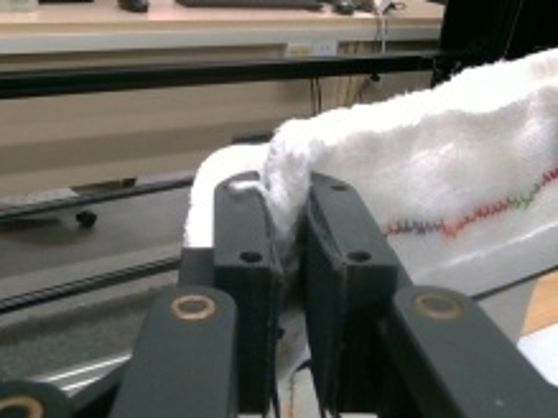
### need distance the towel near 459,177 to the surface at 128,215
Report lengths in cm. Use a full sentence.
Measured in 3D, the distance from the towel near 459,177 to the surface at 128,215 is 184 cm.

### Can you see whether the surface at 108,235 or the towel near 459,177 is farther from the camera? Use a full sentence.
Between the surface at 108,235 and the towel near 459,177, the more distant from the lens is the surface at 108,235.

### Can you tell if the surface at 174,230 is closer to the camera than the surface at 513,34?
No

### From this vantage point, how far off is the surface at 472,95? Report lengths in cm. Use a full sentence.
The surface at 472,95 has a depth from the camera of 16 cm.

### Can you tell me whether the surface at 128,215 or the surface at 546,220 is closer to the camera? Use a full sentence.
In the depth comparison of the surface at 128,215 and the surface at 546,220, the closer one is the surface at 546,220.

